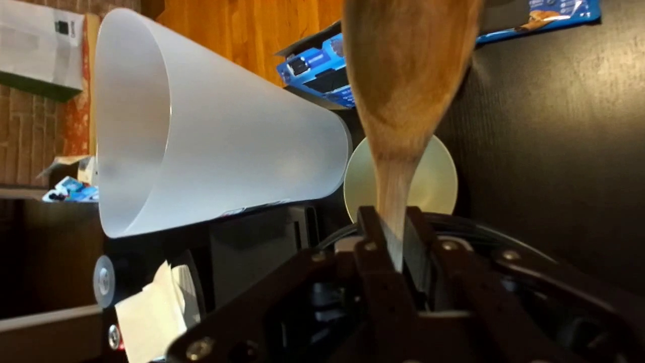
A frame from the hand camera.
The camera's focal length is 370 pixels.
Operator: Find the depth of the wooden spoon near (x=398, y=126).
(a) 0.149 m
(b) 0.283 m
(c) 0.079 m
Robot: a
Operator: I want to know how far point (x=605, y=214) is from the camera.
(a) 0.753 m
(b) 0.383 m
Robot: b
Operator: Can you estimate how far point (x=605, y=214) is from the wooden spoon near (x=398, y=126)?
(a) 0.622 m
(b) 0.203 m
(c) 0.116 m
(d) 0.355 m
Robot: d
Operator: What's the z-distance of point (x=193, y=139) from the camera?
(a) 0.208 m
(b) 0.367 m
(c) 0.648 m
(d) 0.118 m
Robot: b
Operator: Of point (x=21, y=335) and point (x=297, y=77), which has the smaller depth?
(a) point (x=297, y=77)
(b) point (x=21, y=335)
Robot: a
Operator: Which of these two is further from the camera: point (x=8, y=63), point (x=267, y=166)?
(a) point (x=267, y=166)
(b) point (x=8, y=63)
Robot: b
